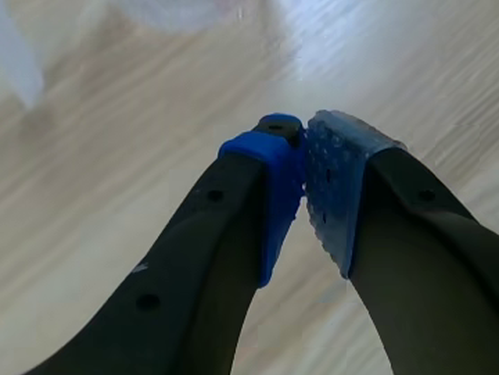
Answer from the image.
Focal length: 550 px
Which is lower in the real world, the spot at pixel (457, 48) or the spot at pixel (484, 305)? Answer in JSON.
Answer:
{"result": "spot at pixel (457, 48)"}
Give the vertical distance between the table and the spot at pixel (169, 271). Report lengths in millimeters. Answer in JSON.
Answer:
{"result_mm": 150}
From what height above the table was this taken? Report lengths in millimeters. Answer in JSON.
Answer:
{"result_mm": 225}
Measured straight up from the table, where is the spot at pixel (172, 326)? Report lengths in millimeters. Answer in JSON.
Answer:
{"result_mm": 157}
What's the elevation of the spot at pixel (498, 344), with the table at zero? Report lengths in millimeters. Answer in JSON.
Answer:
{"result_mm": 149}
